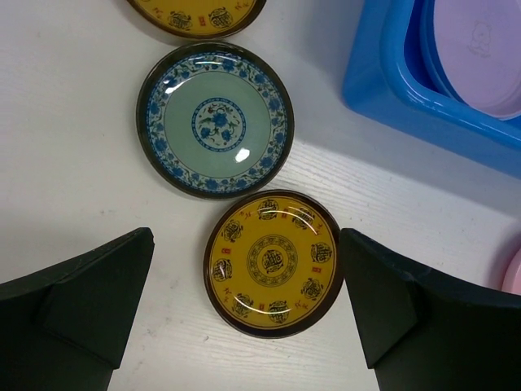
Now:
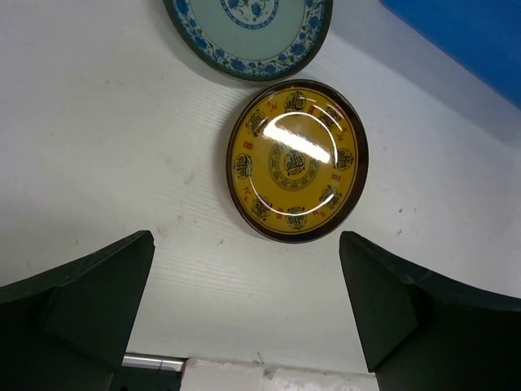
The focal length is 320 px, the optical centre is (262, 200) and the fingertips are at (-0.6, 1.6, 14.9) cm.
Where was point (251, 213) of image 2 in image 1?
[232, 312]
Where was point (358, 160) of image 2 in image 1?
[336, 252]
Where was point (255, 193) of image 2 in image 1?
[235, 292]
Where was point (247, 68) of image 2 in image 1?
[219, 186]
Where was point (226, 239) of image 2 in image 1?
[211, 337]
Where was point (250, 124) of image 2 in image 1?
[226, 232]
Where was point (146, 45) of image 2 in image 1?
[133, 179]
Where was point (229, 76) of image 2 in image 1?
[202, 197]
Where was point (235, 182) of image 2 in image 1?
[214, 285]
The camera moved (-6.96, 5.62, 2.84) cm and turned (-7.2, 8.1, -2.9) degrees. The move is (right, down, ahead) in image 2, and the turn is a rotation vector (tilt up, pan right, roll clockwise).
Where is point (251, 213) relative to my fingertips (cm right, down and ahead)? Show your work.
Match in image 1: (232, 312)
Lens distortion: small
With the camera's turn undone = (232, 312) rotated by (7.2, -8.1, 2.9) degrees = (183, 268)
Disparity in x = 183 − 251 = -68 px
Pixels from centre = 183 − 262 = -79 px
Depth = (focal length × move right − pixels from centre × move ahead) ÷ disparity = (320 × (-6.96) − (-79) × 2.84) ÷ (-68) = (-2227.2 − (-224.36)) ÷ (-68) = -2002.84 ÷ (-68) = 29.5 cm
Right of the camera = (x − centre x) × depth ÷ focal length = (251 − 262) × 29.5 ÷ 320 = -1.0 cm
Down from the camera = (y − centre y) × depth ÷ focal length = (213 − 200) × 29.5 ÷ 320 = 1.2 cm
From the fingertips = (right, down, depth) − fingertips = (-1.0, 1.2, 29.5) − (-0.6, 1.6, 14.9) = (-0.4, -0.4, 14.6) cm
If I closed now, would that point be between the fingertips? no
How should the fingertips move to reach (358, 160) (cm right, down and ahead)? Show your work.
Match in image 1: (336, 252)
Lens distortion: small
With the camera's turn undone = (336, 252) rotated by (7.2, -8.1, 2.9) degrees = (287, 213)
Disparity in x = 287 − 358 = -71 px
Pixels from centre = 287 − 262 = 25 px
Depth = (focal length × move right − pixels from centre × move ahead) ÷ disparity = (320 × (-6.96) − 25 × 2.84) ÷ (-71) = (-2227.2 − 71) ÷ (-71) = -2298.2 ÷ (-71) = 32.4 cm
Right of the camera = (x − centre x) × depth ÷ focal length = (358 − 262) × 32.4 ÷ 320 = 9.7 cm
Down from the camera = (y − centre y) × depth ÷ focal length = (160 − 200) × 32.4 ÷ 320 = -4.0 cm
From the fingertips = (right, down, depth) − fingertips = (9.7, -4.0, 32.4) − (-0.6, 1.6, 14.9) = (10.3, -5.6, 17.5) cm
If I closed now, would that point be between the fingertips? no
